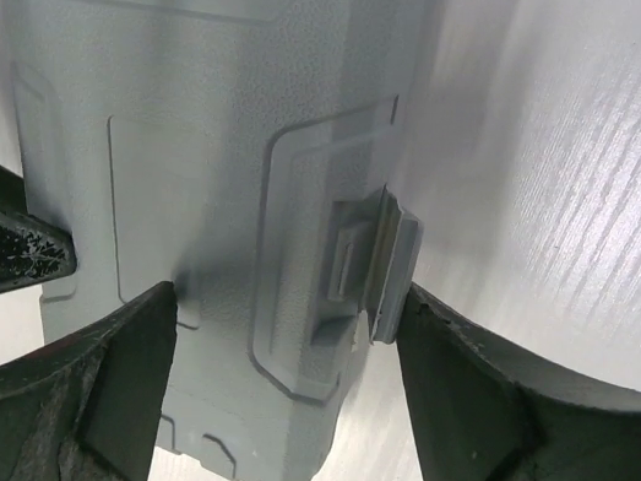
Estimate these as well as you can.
(1) Need to know if the latch seen at [400, 273] is further from the camera than point [503, 442].
Solution: yes
(2) Report the depth value at point [1, 248]. Measure in centimeters. Roughly is fine.
Solution: 14 cm
(3) Please estimate how far point [482, 265] lies from the latch seen at [400, 273]. Measure in centimeters. Roughly is fine.
Solution: 5 cm
(4) What's the range from the camera to point [482, 265] (centimeters)? Roughly is fine.
Solution: 16 cm
(5) Quick check: how far is point [159, 74] from point [369, 441] (centimeters)? Roughly is fine.
Solution: 17 cm
(6) Tell me the distance between point [49, 44] and point [1, 248]. Measure in centimeters. Roughly is fine.
Solution: 6 cm
(7) How much is the distance from point [546, 48] to point [503, 442] (centimeters)? Roughly is fine.
Solution: 11 cm
(8) Find the distance between point [369, 441] and the camera. Measure in centimeters. Roughly is fine.
Solution: 21 cm
